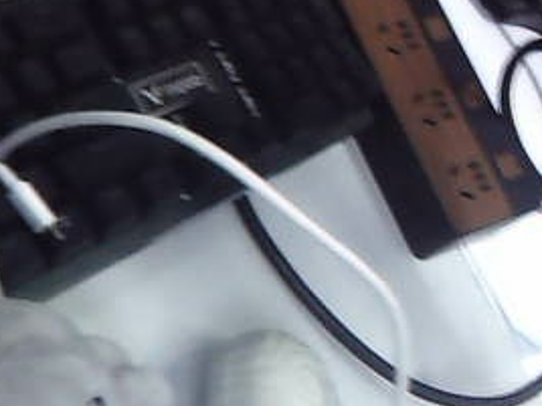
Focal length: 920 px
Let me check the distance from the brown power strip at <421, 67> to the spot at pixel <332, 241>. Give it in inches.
Roughly 5.1 inches
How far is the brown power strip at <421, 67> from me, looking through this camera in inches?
Roughly 19.6 inches
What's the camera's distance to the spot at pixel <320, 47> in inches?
Roughly 17.8 inches
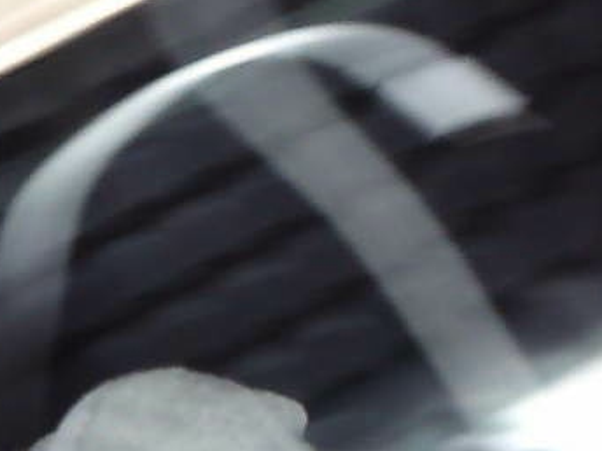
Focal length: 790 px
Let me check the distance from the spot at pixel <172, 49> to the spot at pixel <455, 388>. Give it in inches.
Roughly 4.1 inches
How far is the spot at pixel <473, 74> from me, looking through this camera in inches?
Roughly 7.6 inches
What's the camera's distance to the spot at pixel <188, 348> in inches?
Roughly 7.2 inches
